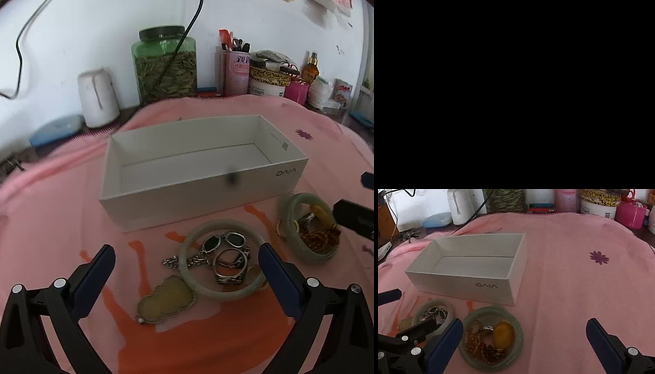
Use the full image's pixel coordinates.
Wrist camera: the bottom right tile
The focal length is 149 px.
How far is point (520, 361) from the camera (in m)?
0.13
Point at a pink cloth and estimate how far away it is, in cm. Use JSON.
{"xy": [573, 265], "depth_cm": 21.7}
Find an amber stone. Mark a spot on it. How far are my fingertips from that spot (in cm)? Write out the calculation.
Where the fingertips would meet: pixel (525, 319), depth ≈ 12.9 cm
Amber stone: pixel (503, 334), depth ≈ 13.8 cm
Forward = object depth − fingertip depth = 13.8 − 12.9 = 0.9 cm
Right of the fingertips ≈ -2.1 cm
Down from the fingertips ≈ 1.8 cm
Straight-line distance = √(forward² + right² + down²) = √(0.9² + (-2.1)² + 1.8²) = 2.9 cm
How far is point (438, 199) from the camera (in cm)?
40.5
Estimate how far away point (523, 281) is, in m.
0.21
